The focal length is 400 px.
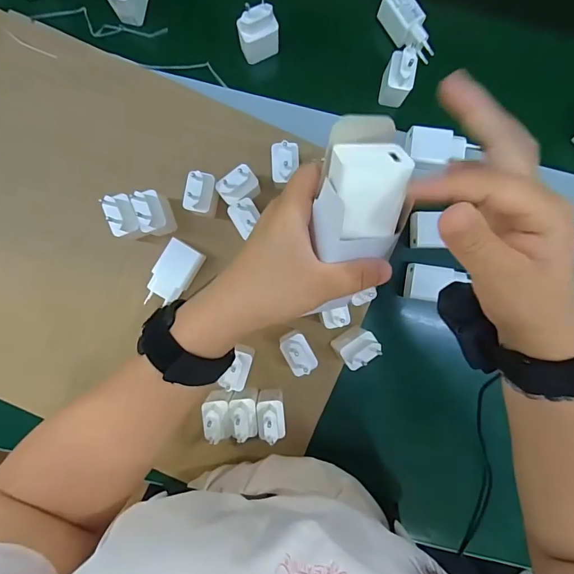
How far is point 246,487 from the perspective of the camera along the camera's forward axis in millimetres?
355

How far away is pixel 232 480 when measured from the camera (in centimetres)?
36.8

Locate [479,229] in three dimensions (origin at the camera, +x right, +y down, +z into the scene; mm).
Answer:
(89, -27, 184)

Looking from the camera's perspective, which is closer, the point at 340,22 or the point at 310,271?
the point at 310,271

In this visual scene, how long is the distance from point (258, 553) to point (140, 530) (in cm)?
6.2

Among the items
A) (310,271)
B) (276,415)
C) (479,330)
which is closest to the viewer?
(310,271)

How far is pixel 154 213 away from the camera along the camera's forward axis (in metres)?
0.392

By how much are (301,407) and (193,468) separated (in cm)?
13.7

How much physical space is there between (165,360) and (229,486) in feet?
0.594

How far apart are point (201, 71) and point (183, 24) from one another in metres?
0.113

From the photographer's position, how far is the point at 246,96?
0.452 metres

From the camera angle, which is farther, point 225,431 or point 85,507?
point 225,431

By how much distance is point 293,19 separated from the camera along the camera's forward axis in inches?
21.35

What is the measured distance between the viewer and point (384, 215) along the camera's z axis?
0.719ft

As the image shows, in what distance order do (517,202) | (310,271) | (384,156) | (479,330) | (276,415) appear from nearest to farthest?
(517,202) < (384,156) < (310,271) < (479,330) < (276,415)

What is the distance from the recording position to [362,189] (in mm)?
205

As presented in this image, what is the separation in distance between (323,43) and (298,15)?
1.91 inches

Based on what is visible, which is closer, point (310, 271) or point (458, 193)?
point (458, 193)

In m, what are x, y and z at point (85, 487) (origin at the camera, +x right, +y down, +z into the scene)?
(-0.126, 0.125, 0.254)

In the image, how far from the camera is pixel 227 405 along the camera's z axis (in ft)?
1.357

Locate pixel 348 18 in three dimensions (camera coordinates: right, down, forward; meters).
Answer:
(0.087, -0.378, 0.557)

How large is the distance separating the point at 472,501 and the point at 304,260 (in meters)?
0.407

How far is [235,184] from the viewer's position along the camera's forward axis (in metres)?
0.383
